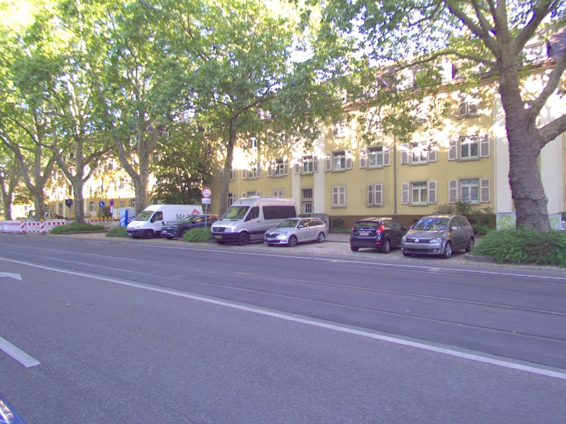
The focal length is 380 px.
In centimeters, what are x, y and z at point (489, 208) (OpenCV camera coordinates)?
(1300, -21, 2362)

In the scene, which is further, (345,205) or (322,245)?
(345,205)

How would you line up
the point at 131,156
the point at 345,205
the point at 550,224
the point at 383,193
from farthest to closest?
the point at 131,156 > the point at 345,205 > the point at 383,193 > the point at 550,224

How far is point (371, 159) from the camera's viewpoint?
30.3 m

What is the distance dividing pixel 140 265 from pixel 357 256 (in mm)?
8126

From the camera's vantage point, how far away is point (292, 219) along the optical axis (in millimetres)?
20768

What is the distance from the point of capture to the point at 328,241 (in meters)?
22.3

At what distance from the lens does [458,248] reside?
14417 millimetres

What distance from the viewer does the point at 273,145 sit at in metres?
30.1

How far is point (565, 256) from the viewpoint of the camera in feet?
37.2

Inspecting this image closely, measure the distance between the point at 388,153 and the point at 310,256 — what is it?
16.6 metres

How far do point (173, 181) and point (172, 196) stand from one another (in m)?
2.78

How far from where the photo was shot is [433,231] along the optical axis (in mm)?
14122

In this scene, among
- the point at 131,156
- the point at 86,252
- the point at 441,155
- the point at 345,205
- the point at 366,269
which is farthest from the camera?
the point at 131,156

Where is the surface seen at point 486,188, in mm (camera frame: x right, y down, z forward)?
(13375, -1482, 24659)

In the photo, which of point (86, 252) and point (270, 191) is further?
point (270, 191)

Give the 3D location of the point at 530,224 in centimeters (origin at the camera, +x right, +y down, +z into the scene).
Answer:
(867, 44, 1310)

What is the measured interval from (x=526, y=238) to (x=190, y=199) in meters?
33.0

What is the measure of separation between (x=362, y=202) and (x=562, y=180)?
13296 mm

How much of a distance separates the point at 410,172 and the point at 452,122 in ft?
14.3

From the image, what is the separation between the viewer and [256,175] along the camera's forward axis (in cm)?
3798

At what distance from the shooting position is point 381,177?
29.5 meters

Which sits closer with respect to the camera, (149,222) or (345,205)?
(149,222)
